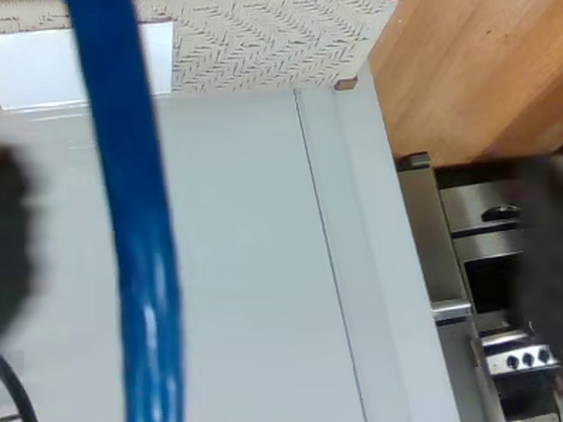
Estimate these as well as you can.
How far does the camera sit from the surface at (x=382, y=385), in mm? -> It's about 1748 mm away.
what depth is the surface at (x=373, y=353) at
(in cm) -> Around 176.7 cm.
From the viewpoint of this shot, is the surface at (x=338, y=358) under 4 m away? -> Yes
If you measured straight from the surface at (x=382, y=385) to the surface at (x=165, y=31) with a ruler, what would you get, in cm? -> I get 81.3 cm.
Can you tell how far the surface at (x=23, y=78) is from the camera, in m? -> 1.631 m, roughly.
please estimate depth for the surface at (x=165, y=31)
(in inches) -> Around 61.7 in.
